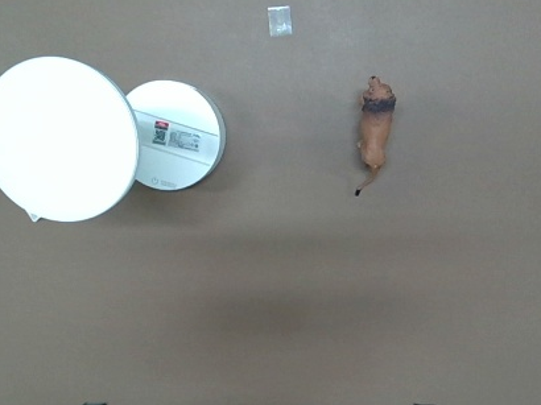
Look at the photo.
I'd like the distance from the camera to the lion statue.
Answer:
526 mm.
Need depth of the spot at 141,259 from the camera.
Answer:
614 mm.
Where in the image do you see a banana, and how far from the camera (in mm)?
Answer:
Can't see any banana.
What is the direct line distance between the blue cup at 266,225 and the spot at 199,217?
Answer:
No blue cup in this image.
